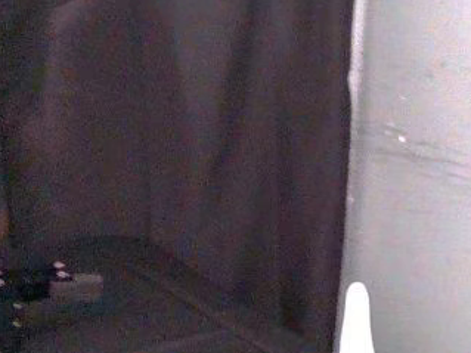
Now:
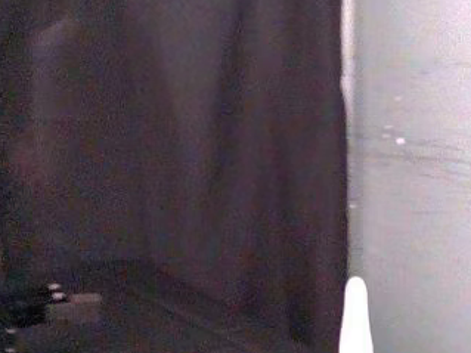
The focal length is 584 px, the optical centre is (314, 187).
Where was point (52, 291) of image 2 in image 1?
[57, 269]
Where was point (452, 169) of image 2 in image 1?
[450, 171]
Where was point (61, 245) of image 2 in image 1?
[64, 219]
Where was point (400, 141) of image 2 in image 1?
[402, 139]
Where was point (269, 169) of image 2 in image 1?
[272, 157]
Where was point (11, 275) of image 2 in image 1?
[14, 245]
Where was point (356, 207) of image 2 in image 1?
[355, 200]
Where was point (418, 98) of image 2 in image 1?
[422, 99]
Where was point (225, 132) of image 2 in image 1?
[231, 118]
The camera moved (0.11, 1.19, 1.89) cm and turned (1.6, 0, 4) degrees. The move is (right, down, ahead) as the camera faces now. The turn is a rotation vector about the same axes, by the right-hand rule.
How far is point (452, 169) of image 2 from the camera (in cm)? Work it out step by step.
In image 1: (450, 171)
Lens distortion: small
Without the rotation = (450, 171) rotated by (-1.6, 0, -4) degrees = (449, 178)
Shift in y = 178 − 169 = 9 px, too small to triangulate
Estimated depth ≈ 79.6 cm
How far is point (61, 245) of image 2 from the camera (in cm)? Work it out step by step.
In image 1: (64, 219)
Lens distortion: small
Without the rotation = (64, 219) rotated by (-1.6, 0, -4) degrees = (67, 253)
Shift in y = 253 − 245 = 8 px, too small to triangulate
Estimated depth ≈ 81.9 cm
